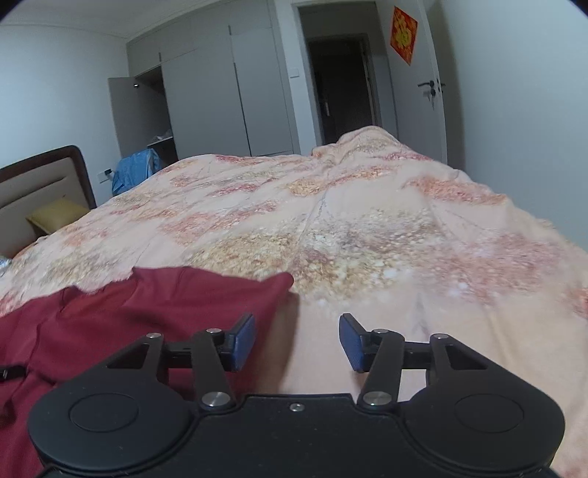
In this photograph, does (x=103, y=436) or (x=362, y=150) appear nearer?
(x=103, y=436)

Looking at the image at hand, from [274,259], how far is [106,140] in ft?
9.468

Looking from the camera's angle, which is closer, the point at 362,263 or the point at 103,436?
the point at 103,436

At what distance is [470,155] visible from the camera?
184.3 cm

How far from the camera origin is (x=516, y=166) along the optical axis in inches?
51.38

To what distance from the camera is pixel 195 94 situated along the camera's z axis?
2.384 metres

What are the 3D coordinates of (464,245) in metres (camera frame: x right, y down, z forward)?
(0.179, -0.008, 0.259)

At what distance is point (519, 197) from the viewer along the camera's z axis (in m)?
1.332

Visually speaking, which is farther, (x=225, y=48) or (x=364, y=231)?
(x=225, y=48)

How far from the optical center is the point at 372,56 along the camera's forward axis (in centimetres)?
308.1

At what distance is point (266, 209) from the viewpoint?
509 mm

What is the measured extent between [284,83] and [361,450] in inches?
111.08

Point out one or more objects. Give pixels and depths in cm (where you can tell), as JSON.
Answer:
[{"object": "bedspread", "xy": [368, 228], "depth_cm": 34.8}, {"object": "headboard", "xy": [40, 184]}]

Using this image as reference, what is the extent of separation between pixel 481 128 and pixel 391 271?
2097 millimetres

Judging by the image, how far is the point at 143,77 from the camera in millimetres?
2403

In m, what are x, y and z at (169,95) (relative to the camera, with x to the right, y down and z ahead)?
(-1.400, -1.717, 2.404)

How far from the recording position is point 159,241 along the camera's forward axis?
1.631ft

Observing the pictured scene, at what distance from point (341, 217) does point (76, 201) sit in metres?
2.157
